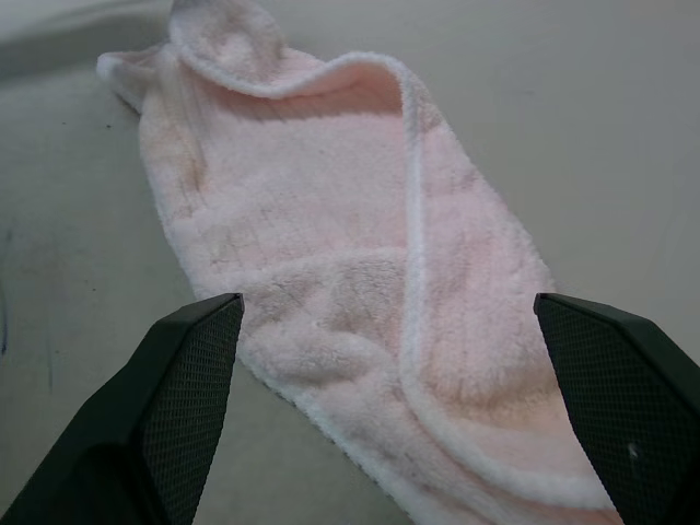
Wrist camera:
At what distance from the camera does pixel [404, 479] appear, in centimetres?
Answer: 14.1 centimetres
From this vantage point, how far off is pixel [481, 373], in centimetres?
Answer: 14.6 centimetres
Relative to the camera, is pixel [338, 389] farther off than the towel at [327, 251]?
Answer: No
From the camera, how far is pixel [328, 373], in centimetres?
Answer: 15.7 centimetres
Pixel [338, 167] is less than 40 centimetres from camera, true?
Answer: Yes
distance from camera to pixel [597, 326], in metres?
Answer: 0.078 metres
